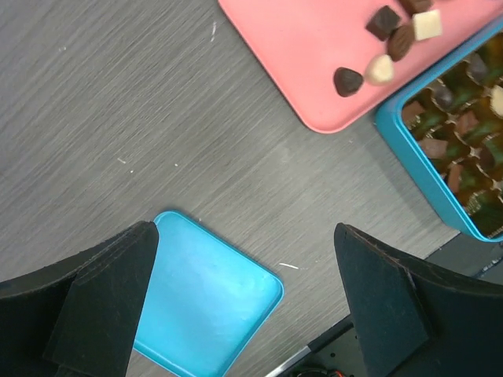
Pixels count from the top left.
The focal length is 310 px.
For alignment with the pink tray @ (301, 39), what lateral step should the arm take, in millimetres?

Probably 61 millimetres to the right.

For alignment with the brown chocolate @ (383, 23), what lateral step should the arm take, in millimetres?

Probably 147 millimetres to the right.

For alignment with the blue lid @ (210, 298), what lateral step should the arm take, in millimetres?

Probably 50 millimetres to the left.

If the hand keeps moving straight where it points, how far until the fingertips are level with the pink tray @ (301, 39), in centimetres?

About 26.9 centimetres along the axis.

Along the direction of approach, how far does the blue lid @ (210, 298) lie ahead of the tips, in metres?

About 0.065 metres.

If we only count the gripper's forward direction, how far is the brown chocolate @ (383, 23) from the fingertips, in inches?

10.5 inches more.

